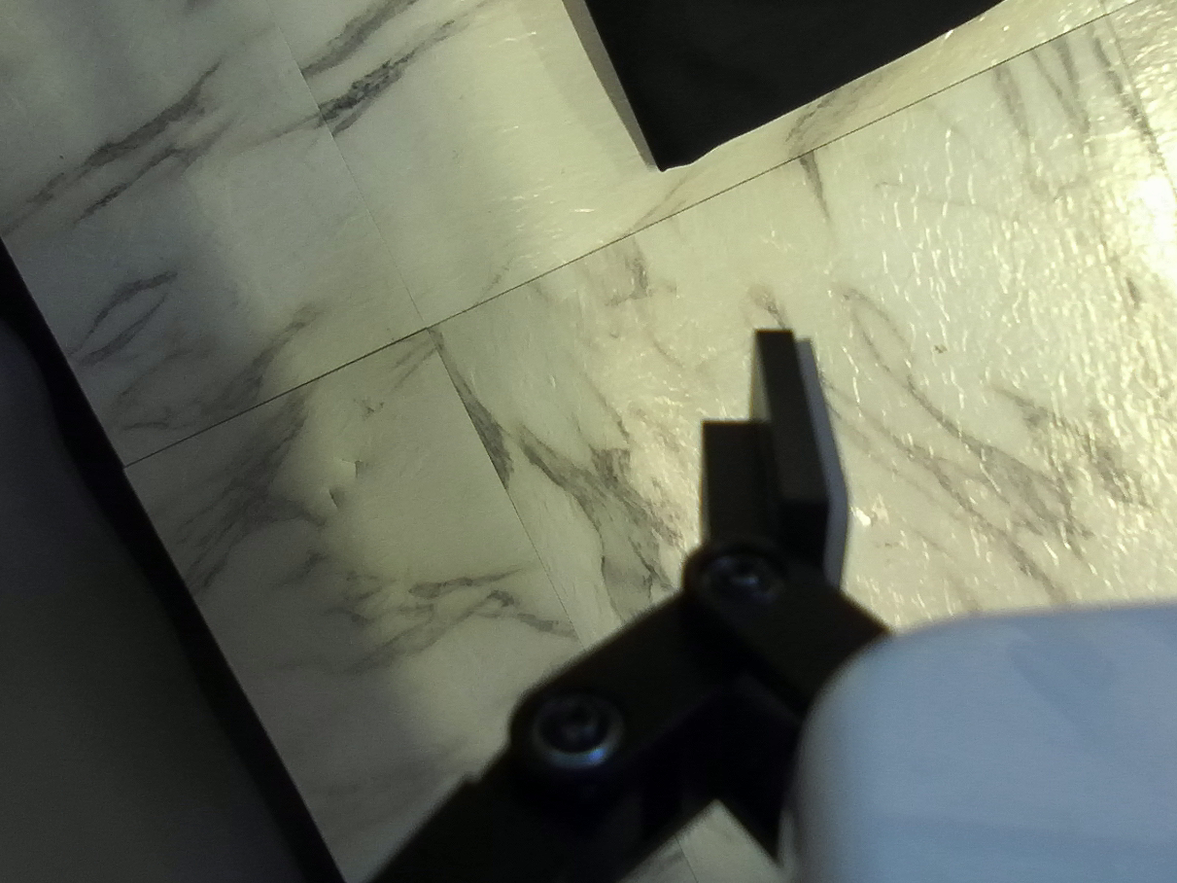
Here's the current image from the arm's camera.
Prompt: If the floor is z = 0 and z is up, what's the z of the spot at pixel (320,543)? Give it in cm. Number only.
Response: 0.0

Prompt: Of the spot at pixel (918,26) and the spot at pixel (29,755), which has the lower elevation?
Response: spot at pixel (918,26)

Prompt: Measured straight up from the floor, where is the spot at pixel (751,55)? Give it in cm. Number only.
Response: 2.4

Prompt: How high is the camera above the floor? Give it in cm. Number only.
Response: 45.0

